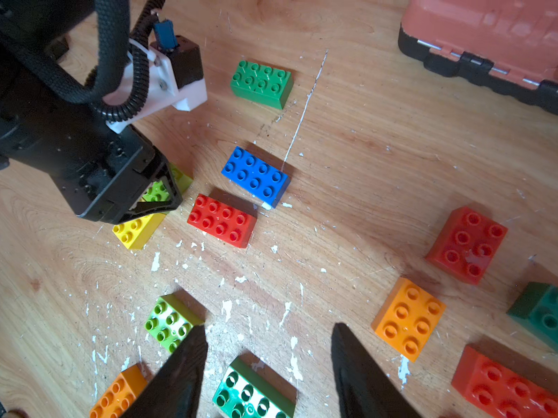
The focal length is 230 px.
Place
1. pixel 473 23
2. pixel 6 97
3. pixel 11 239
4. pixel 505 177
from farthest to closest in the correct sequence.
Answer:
1. pixel 11 239
2. pixel 505 177
3. pixel 473 23
4. pixel 6 97

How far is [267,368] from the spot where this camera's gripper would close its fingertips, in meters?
0.150

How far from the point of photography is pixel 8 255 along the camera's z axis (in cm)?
30.6

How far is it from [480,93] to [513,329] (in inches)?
7.46

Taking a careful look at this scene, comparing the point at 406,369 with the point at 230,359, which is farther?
the point at 230,359

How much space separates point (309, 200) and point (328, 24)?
0.644ft

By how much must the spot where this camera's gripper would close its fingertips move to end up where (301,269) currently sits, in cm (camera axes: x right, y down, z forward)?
(2.4, 0.5, 13.2)

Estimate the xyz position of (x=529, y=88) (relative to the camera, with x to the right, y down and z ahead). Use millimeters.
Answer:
(197, -89, 191)

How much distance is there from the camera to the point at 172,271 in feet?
0.830

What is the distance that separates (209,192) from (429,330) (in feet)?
0.756

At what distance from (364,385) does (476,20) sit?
248 millimetres

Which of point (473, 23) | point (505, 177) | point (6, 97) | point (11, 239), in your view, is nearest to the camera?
point (6, 97)

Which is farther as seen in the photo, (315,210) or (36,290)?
(36,290)

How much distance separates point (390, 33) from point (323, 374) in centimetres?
32.3

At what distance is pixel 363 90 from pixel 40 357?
46.2 centimetres

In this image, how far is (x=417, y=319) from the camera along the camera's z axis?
0.605ft

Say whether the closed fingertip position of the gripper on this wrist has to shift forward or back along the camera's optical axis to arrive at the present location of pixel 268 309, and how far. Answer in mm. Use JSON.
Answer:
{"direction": "forward", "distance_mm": 131}

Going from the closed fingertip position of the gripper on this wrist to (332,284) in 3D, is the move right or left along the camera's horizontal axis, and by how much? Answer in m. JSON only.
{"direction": "right", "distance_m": 0.052}

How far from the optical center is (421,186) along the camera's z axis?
219 millimetres

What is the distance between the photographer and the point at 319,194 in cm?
23.7

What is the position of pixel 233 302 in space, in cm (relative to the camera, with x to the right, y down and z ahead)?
(-4.6, 8.7, 23.4)

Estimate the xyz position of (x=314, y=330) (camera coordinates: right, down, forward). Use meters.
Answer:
(0.032, 0.102, 0.216)

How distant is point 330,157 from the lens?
0.791 feet

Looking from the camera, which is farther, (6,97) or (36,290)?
(36,290)

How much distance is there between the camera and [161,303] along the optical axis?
0.226 meters

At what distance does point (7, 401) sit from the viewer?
265 millimetres

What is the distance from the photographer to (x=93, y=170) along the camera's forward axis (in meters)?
0.169
